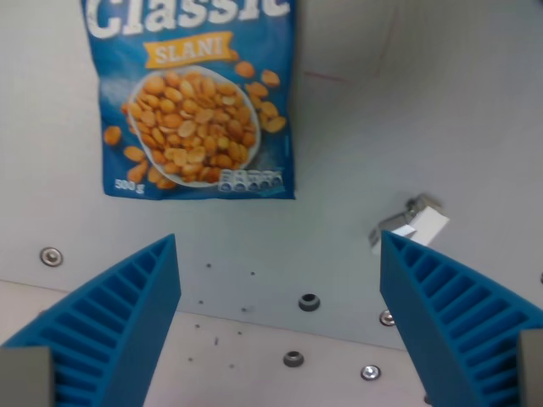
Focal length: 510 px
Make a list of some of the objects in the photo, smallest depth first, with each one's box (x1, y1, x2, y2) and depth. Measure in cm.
- blue peanut bag: [82, 0, 295, 199], 32.4 cm
- small metal bracket: [368, 194, 449, 254], 37.2 cm
- metal screw: [406, 198, 417, 215], 38.9 cm
- metal screw: [40, 248, 63, 267], 41.4 cm
- black rubber grommet: [299, 293, 321, 312], 43.1 cm
- metal screw: [379, 309, 395, 326], 43.6 cm
- black rubber grommet: [283, 351, 305, 368], 45.3 cm
- metal screw: [361, 365, 381, 381], 45.9 cm

